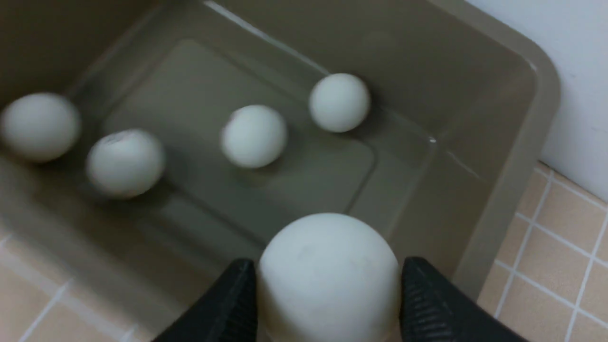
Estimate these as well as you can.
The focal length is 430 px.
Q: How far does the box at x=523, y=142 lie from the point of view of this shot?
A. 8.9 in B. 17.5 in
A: A
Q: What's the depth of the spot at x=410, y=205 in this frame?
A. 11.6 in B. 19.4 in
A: A
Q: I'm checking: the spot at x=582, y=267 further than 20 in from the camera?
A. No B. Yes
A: A
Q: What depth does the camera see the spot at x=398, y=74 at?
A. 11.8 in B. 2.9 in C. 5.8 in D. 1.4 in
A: A
